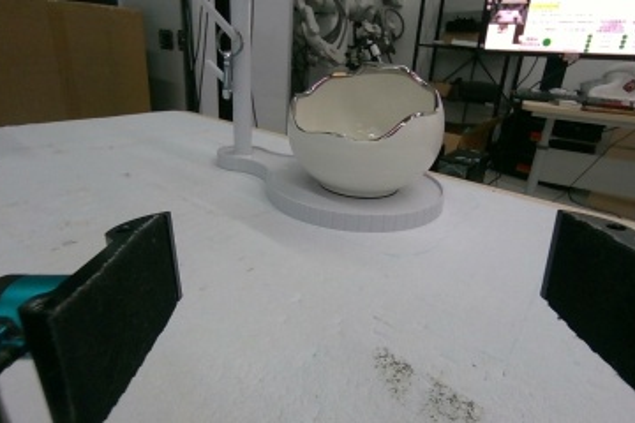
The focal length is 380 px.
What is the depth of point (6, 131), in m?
0.521
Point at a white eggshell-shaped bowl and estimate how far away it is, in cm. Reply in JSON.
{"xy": [367, 117], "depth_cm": 37.8}
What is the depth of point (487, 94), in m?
2.605
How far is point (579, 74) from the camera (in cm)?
150.3
